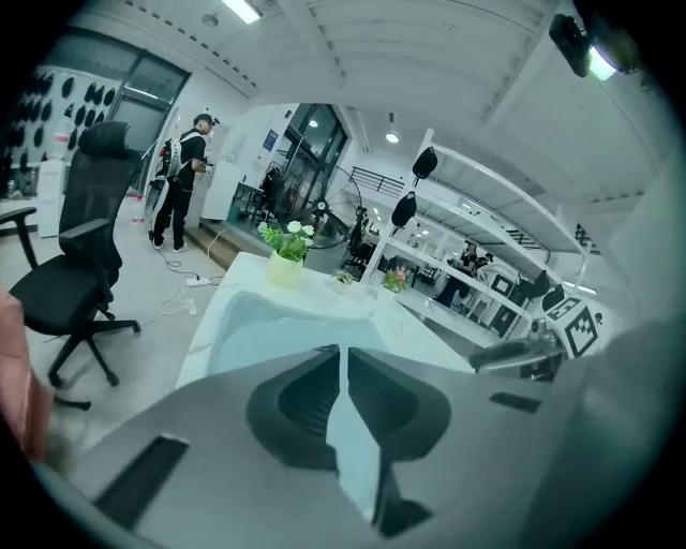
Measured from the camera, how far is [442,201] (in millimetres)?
1027

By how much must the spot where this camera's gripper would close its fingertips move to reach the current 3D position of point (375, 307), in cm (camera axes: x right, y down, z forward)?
(11.6, 8.2, 47.3)

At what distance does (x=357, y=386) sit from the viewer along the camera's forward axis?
0.09 m

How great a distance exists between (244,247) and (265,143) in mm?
2603

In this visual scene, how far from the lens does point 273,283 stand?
1.411 feet

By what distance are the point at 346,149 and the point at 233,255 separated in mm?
6369

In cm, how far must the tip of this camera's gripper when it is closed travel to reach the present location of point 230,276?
38.6

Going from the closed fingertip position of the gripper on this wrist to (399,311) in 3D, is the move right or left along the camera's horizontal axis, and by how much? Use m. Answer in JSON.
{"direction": "right", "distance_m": 0.229}

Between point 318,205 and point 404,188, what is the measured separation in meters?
0.71

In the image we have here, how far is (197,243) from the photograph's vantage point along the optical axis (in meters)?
1.78

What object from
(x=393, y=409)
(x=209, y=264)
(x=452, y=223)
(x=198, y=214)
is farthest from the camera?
(x=198, y=214)

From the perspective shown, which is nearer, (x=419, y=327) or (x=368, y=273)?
(x=419, y=327)

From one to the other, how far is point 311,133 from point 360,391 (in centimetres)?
608.0

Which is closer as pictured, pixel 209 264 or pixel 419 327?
pixel 419 327

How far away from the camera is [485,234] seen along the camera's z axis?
42.41 inches

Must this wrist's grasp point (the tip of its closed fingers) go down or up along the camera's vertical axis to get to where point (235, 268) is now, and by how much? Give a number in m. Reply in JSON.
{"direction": "up", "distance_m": 0.059}

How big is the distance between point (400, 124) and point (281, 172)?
4098 millimetres

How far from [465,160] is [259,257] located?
4.981ft

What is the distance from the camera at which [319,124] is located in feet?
13.95

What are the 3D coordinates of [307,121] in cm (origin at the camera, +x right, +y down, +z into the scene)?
(-103.4, -442.9, 374.6)

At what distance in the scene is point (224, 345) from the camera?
0.627 ft

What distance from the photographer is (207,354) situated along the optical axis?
164 millimetres

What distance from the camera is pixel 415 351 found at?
1.305 feet

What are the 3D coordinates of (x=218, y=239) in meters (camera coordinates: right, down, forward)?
(-1.825, -0.458, 2.032)

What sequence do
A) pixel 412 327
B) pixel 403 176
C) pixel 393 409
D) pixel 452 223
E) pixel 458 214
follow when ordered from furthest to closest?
pixel 403 176 > pixel 452 223 > pixel 458 214 > pixel 412 327 > pixel 393 409

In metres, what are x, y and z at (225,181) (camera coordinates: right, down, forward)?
(-1.985, -1.521, 2.212)

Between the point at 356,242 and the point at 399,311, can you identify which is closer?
the point at 399,311
